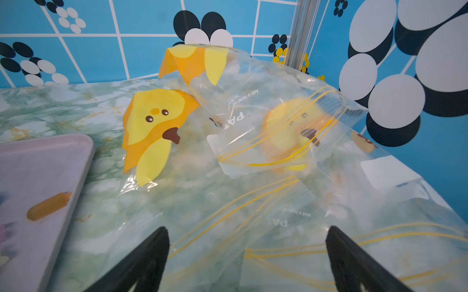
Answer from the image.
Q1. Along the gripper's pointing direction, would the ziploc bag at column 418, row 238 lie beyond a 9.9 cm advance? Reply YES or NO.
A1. NO.

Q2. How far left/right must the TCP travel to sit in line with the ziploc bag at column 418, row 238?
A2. Right: 7 in.

